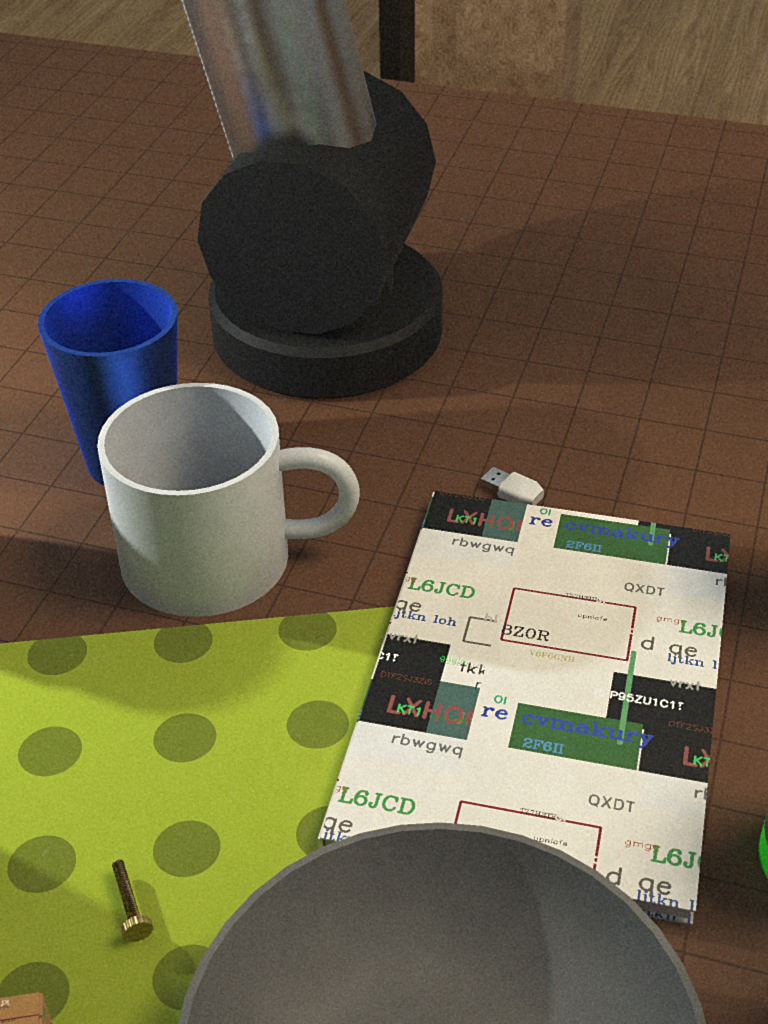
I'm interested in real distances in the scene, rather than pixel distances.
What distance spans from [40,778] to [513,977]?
0.219 m

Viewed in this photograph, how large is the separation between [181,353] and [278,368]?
7.9 centimetres

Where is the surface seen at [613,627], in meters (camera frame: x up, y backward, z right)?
(-0.053, -0.660, 0.106)

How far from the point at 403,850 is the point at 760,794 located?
16.2cm

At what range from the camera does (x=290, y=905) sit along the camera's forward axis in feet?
1.733

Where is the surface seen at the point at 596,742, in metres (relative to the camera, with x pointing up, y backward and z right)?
(-0.098, -0.610, 0.091)

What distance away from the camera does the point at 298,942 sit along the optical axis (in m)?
0.528

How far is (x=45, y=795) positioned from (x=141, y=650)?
88 millimetres

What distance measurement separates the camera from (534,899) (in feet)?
1.759

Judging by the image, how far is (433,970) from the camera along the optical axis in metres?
0.536

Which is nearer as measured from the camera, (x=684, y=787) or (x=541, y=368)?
(x=684, y=787)

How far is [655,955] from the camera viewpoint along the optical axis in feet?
1.655

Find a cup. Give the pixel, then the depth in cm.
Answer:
[108,329], 75.0 cm

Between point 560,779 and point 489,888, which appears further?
point 560,779

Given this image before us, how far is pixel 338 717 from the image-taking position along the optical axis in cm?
63.5

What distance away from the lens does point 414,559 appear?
2.286ft

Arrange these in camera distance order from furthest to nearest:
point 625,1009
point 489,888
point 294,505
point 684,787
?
point 294,505 → point 684,787 → point 489,888 → point 625,1009

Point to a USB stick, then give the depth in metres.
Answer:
(513, 486), 0.739 metres

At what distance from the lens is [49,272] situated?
0.917 m
